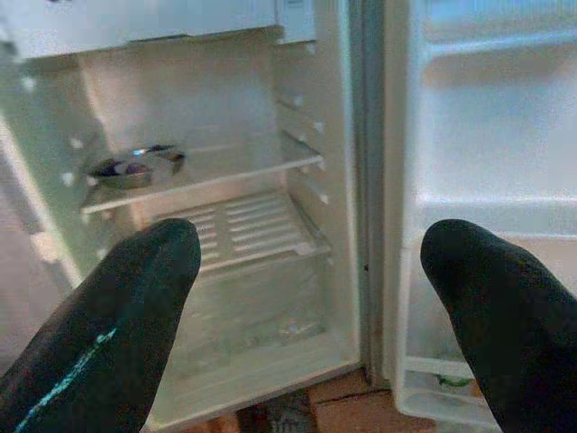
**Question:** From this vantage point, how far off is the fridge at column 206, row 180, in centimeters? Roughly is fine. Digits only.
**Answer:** 54

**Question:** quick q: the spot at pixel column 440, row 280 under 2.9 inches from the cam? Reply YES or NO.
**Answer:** NO

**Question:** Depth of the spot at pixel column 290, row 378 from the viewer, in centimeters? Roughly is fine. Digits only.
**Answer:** 67

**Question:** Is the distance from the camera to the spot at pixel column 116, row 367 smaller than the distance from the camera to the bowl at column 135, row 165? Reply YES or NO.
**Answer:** YES

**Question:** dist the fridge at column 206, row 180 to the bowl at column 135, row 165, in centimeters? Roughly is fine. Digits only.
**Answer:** 11

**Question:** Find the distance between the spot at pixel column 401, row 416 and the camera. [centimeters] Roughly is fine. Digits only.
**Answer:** 62

